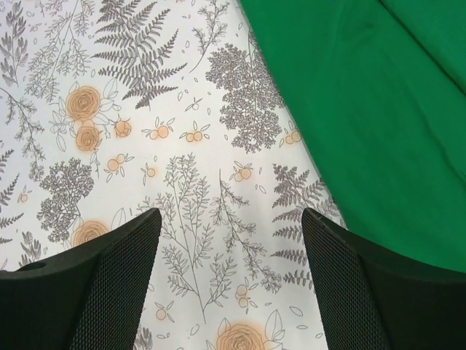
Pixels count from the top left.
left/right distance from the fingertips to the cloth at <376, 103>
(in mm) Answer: 133mm right
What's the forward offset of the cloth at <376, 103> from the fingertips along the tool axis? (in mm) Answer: 142mm
